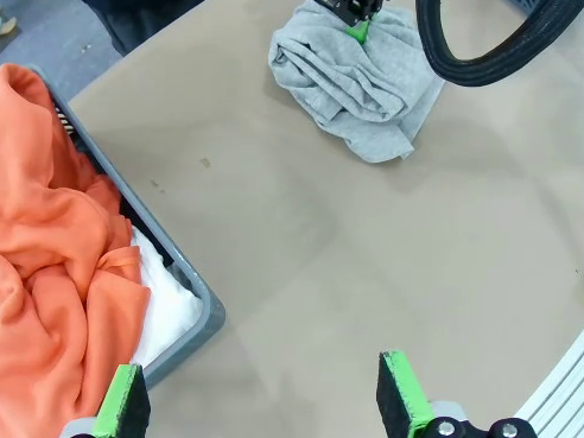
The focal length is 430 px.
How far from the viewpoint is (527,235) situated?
0.408 meters

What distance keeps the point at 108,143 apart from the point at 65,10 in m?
1.709

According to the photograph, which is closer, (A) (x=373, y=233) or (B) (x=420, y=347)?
(B) (x=420, y=347)

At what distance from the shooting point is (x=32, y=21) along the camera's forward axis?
5.362 feet

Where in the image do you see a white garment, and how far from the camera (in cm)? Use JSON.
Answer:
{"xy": [159, 303], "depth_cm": 29.9}

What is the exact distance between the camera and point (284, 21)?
0.486 metres

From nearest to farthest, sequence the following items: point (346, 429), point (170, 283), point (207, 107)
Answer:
point (170, 283) < point (346, 429) < point (207, 107)

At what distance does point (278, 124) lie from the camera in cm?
44.7

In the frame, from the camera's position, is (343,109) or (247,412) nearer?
(247,412)

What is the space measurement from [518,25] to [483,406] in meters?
0.474

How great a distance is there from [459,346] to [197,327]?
9.90 inches

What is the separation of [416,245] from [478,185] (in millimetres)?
98

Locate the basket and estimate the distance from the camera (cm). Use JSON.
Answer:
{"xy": [191, 315], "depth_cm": 30.1}

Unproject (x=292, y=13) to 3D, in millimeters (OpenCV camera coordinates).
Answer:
(4, -254, 489)

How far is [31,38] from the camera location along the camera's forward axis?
1.604 meters

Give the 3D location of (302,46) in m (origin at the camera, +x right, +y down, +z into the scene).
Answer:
(0.012, -0.176, 0.416)

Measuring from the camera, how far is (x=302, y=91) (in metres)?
0.424

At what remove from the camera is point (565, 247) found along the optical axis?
40.4cm

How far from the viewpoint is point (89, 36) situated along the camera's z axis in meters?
1.577
